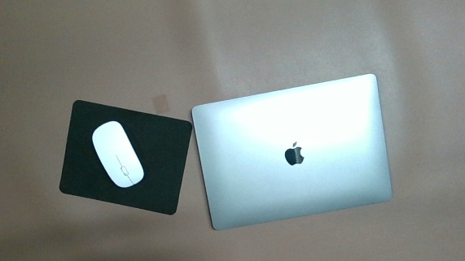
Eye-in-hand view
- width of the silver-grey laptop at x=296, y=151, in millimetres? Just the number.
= 211
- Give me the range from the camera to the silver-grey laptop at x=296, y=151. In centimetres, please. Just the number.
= 52
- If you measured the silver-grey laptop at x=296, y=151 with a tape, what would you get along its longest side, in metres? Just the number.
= 0.30
